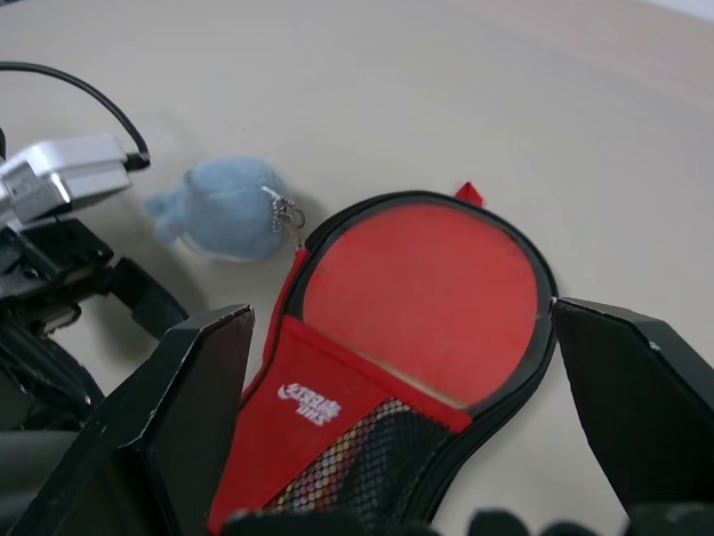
Q: Find the depth of the small pale blue-grey wad located at (223, 207).
A: Close to 28.9 centimeters.
Q: From where the camera sits, does point (104, 183) lie nearer than the case located at (390, 360)?
A: yes
Q: Guess how far the table tennis paddle located at (420, 294) is from the lens.
A: I'd estimate 29.7 centimeters.
Q: Please determine whether point (317, 221) is closer to the camera than point (410, 382).
A: no
Q: How much distance separates the camera from point (368, 485)?
A: Depth: 22.2 centimeters.
Q: Point (489, 296) and point (91, 285): which one is nearer to the camera?
A: Going with point (91, 285).
Q: How long would a straight line from the table tennis paddle located at (420, 294) to the small pale blue-grey wad located at (223, 207) be?
A: I'd say 14.0 centimeters.
Q: Distance from camera to point (521, 368): does it exceed 12 centimeters?
A: yes
